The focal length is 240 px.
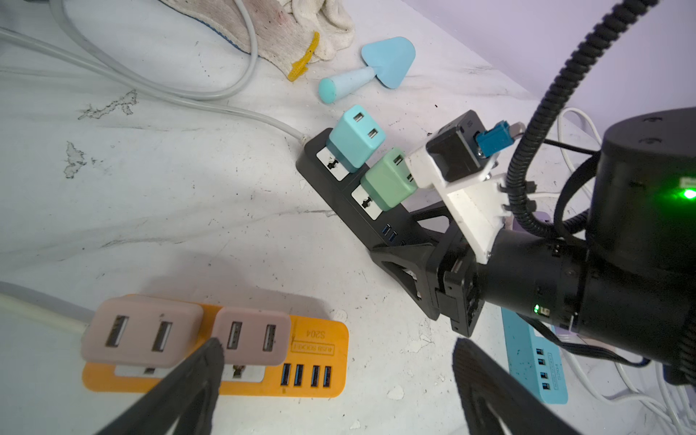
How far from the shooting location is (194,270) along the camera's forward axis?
195mm

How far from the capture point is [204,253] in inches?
7.93

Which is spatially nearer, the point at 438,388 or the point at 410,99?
the point at 438,388

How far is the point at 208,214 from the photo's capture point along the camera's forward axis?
0.212 meters

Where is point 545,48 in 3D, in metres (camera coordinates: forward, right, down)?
(0.516, 0.428, -0.327)

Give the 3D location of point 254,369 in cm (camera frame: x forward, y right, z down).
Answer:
(16.4, -5.9, 9.8)

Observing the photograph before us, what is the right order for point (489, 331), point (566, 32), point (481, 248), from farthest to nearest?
point (566, 32) > point (489, 331) > point (481, 248)

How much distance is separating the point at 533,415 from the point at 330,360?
0.491ft

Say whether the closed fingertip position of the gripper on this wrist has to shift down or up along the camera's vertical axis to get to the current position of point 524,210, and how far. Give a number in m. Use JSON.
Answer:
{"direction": "up", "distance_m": 0.053}

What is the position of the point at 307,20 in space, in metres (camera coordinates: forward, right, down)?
(0.319, -0.045, -0.237)

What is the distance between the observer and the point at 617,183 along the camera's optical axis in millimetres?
113

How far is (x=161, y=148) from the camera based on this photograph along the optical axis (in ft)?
0.700

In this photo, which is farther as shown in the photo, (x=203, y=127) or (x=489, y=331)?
(x=489, y=331)

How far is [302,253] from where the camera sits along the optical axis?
23.4cm

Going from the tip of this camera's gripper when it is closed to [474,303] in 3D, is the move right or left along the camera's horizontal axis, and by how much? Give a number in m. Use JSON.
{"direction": "right", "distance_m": 0.100}

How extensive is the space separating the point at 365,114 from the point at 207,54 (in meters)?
0.188

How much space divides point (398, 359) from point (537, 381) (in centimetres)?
16.1

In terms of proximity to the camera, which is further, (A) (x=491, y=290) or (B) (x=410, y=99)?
(B) (x=410, y=99)

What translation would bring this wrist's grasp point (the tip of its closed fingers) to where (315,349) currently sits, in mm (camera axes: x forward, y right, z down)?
(90, -19, 44)

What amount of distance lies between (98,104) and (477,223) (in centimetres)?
31.5

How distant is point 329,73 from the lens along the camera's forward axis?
1.062 feet

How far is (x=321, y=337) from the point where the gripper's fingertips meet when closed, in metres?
0.103

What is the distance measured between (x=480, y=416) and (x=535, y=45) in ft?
2.256

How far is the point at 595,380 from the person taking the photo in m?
0.348

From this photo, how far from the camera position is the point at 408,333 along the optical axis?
252 millimetres

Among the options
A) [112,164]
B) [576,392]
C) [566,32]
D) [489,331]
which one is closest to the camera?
[112,164]

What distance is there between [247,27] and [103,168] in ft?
0.656
